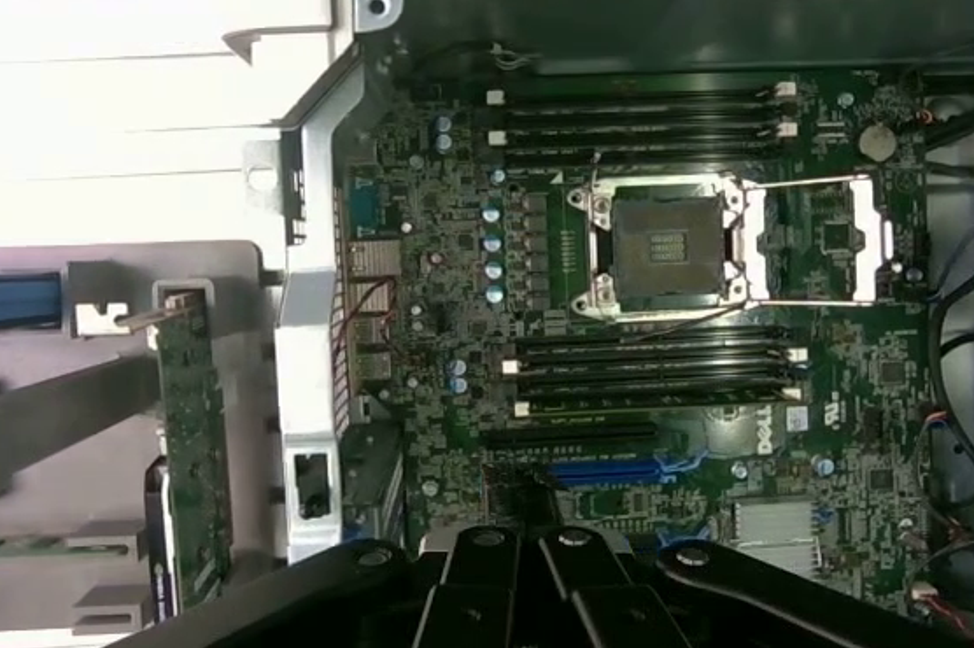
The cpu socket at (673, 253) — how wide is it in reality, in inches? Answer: 2.7
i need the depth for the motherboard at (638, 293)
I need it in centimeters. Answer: 36.0
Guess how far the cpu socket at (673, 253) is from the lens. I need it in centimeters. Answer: 36.0
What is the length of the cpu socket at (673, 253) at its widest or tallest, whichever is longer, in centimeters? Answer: 13.9
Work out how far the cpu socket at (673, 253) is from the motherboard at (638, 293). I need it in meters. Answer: 0.028
